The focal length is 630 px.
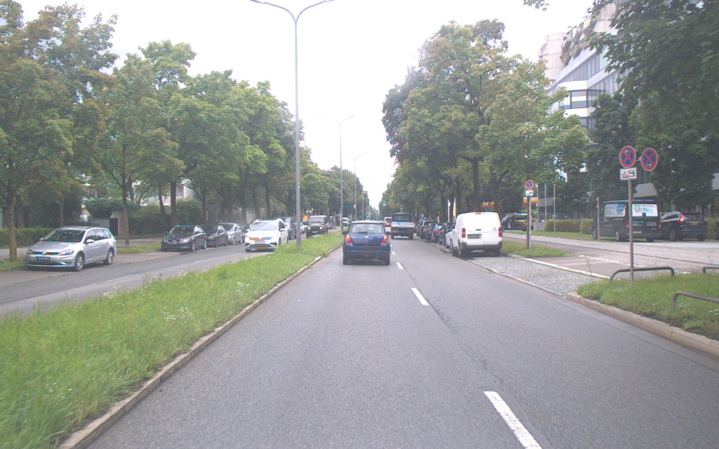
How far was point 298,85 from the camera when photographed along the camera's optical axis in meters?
26.4

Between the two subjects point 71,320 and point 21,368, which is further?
point 71,320

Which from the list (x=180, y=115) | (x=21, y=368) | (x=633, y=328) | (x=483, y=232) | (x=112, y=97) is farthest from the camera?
(x=180, y=115)

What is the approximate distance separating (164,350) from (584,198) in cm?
6546

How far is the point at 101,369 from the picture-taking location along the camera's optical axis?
4915 mm

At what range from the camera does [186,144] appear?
40.4 meters

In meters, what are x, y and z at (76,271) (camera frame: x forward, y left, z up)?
(22.44, 9.98, -1.56)

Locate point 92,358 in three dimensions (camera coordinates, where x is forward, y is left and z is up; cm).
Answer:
(511, 214, -103)

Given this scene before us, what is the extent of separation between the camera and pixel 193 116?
1587 inches

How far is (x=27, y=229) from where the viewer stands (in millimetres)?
36814

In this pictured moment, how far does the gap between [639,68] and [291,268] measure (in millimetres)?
9411

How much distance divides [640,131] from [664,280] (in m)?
3.22

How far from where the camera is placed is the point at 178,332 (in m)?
7.05

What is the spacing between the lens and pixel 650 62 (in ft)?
34.9

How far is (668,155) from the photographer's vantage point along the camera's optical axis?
3967 cm

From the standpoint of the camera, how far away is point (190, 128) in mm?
39137

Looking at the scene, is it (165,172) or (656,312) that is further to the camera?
(165,172)

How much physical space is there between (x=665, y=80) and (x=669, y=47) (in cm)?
132

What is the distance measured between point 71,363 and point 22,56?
2022 cm

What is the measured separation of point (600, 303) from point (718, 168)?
34025mm

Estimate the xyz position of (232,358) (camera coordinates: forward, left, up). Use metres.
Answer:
(6.96, 1.39, -1.40)

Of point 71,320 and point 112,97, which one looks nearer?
point 71,320

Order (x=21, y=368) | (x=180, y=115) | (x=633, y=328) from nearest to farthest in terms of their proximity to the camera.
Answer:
(x=21, y=368) < (x=633, y=328) < (x=180, y=115)
